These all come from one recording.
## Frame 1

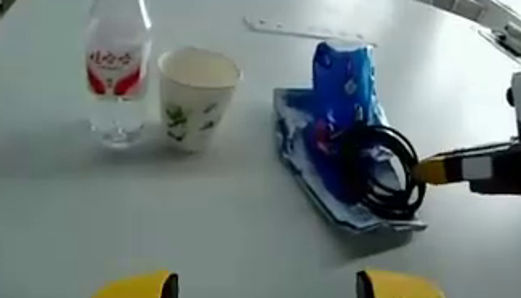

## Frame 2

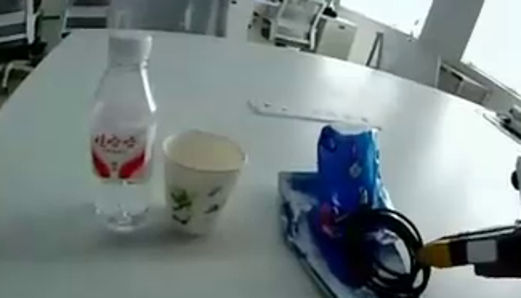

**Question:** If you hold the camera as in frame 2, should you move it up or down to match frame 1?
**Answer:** down

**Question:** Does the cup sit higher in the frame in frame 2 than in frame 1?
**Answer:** no

